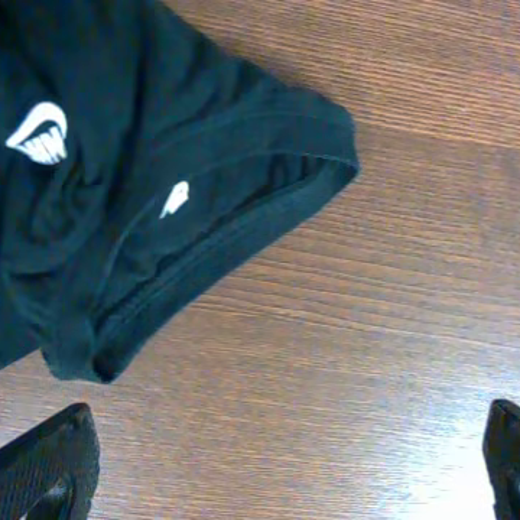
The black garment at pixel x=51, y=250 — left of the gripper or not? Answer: Yes.
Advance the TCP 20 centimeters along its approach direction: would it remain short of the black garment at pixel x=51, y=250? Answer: No.
